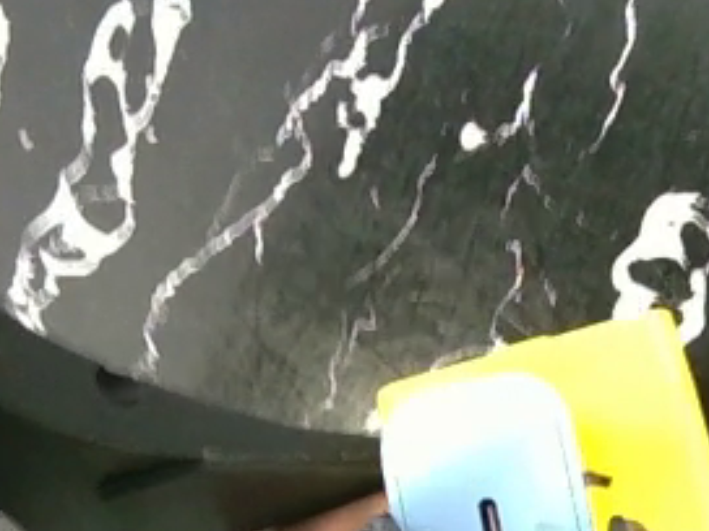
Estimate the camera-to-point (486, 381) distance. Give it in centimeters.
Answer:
14.1 centimeters
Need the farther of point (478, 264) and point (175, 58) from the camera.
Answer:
Point (175, 58)
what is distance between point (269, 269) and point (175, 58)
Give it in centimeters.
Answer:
6.9 centimeters
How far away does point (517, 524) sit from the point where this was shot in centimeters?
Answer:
13.5 centimeters
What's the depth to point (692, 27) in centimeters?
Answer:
25.6 centimeters
